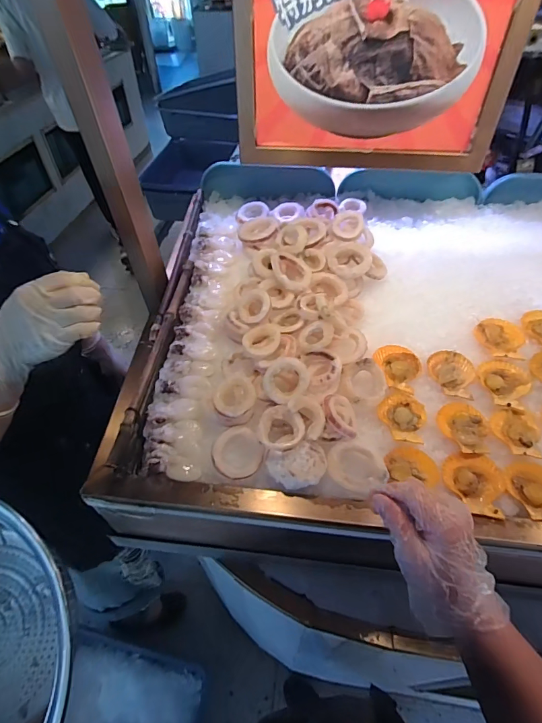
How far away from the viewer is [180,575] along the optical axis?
3.972 feet

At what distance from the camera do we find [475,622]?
31.6 cm

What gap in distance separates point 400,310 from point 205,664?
119.8 centimetres

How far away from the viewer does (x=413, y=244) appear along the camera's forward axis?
25.44 inches

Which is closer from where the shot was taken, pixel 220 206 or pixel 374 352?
pixel 374 352

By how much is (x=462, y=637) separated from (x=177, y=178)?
186.7 centimetres

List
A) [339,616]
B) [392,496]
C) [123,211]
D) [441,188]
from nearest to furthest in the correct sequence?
[392,496] → [123,211] → [339,616] → [441,188]

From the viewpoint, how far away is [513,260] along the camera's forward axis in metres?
0.607

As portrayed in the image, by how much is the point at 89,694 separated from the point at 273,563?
895 millimetres

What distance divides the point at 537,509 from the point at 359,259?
393mm

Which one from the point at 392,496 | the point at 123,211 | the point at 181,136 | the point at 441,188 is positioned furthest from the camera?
the point at 181,136

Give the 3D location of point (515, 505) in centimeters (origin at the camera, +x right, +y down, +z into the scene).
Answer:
(27.6, 16.3, 42.8)

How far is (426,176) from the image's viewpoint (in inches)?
26.36

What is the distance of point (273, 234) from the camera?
62.8 centimetres

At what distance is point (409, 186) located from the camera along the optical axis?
682 millimetres

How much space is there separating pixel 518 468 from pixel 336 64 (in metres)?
0.547

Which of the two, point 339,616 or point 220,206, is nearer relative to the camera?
point 339,616

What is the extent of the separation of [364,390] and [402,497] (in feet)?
0.578

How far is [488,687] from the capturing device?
324mm

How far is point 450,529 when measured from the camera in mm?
321

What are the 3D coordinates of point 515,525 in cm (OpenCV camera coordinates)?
(26.8, 18.0, 41.4)

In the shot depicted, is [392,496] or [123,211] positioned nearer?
[392,496]

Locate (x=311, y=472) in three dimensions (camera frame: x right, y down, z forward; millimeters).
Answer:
(46, 127, 430)
